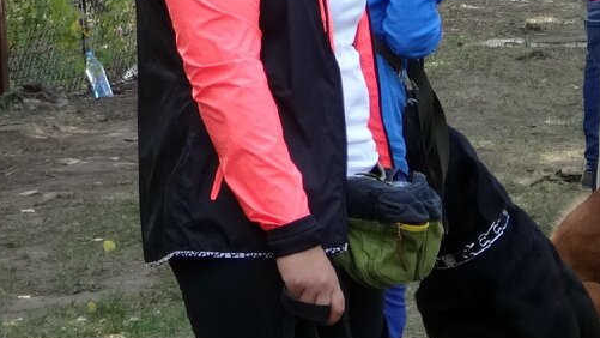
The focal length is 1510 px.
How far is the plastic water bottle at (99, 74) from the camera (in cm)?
1079.7
